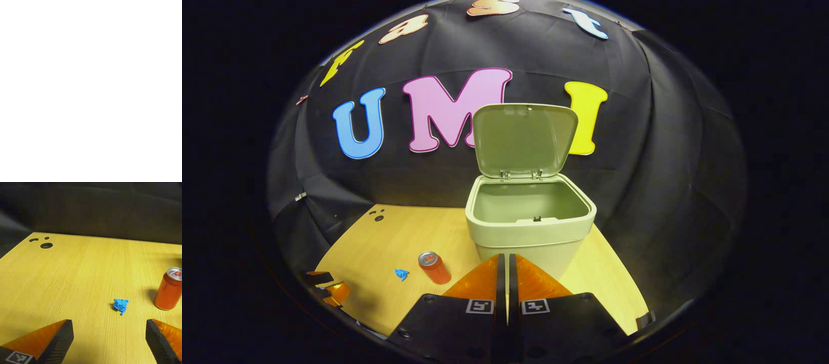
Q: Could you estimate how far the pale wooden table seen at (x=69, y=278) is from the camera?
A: approximately 47.8 cm
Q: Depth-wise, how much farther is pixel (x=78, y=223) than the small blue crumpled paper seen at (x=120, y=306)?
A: approximately 27.5 cm
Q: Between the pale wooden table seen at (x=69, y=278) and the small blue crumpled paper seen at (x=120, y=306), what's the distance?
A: approximately 19.0 cm
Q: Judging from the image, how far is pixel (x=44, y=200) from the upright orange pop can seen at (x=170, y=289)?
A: approximately 59.1 cm
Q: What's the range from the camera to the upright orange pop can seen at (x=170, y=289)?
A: approximately 32.4 cm
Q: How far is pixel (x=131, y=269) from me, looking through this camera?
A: approximately 52.1 cm
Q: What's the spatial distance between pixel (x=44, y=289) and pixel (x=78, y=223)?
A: approximately 36.9 cm
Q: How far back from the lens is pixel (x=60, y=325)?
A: approximately 14.2 cm
